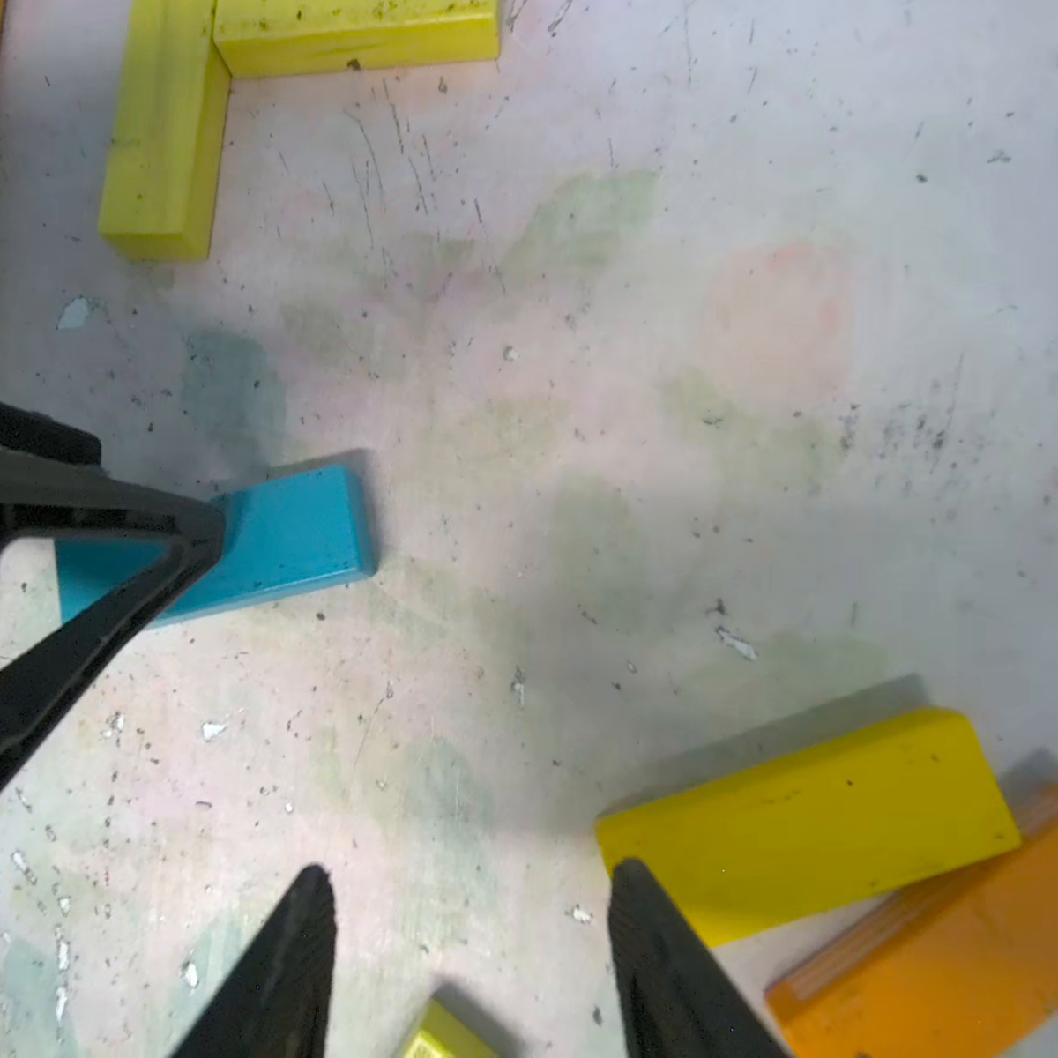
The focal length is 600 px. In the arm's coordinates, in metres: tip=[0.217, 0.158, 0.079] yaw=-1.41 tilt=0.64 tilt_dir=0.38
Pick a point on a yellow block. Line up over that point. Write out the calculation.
Yellow block: pixel (804, 825)
Spot straight below the gripper: (500, 787)
Error right in the picture ≈ 0.073 m
Error up in the picture ≈ -0.003 m
Picture right, in the arm's axes = (cos(yaw), sin(yaw)) = (cos(-1.41), sin(-1.41)) = (0.160, -0.987)
Picture up, in the arm's axes = (-sin(yaw), cos(yaw)) = (0.987, 0.160)
Move = error right × picture right + error up × picture up = 0.073 × (0.160, -0.987) + (-0.003) × (0.987, 0.160) = (0.009, -0.073) m
New position = tip + move = (0.217, 0.158) + (0.009, -0.073) = (0.226, 0.085) m
Length of the move = √(0.009² + (-0.073)²) = 0.074 m
Lined up before moving (within 0.02 m)? 0.074 ≥ 0.02, so no
